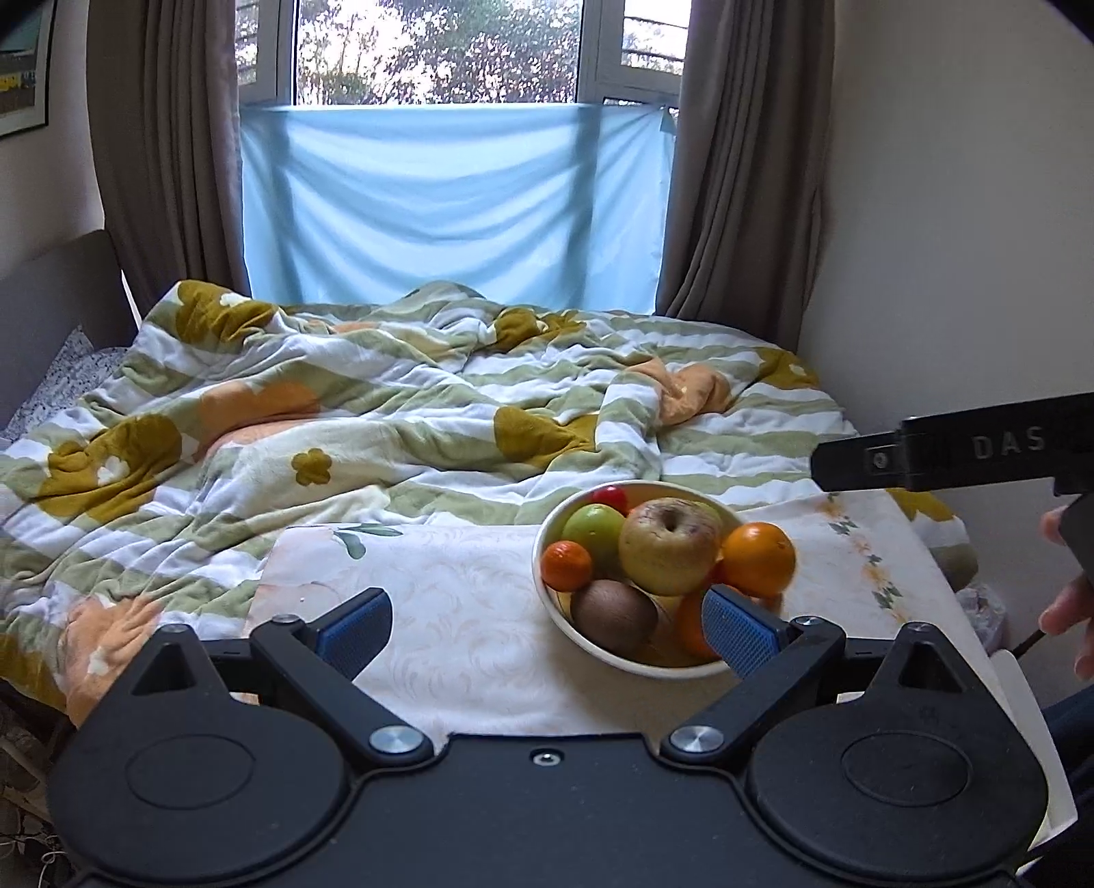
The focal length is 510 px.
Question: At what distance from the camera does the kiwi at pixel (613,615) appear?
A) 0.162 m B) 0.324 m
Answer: B)

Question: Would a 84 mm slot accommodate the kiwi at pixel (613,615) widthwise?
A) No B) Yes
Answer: B)

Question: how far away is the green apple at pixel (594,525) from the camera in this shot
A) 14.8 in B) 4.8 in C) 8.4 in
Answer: A)

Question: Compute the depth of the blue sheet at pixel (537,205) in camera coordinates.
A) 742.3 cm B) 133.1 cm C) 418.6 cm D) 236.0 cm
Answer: B)

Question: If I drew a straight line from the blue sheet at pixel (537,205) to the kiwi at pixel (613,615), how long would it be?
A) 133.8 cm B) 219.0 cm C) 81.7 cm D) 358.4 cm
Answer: A)

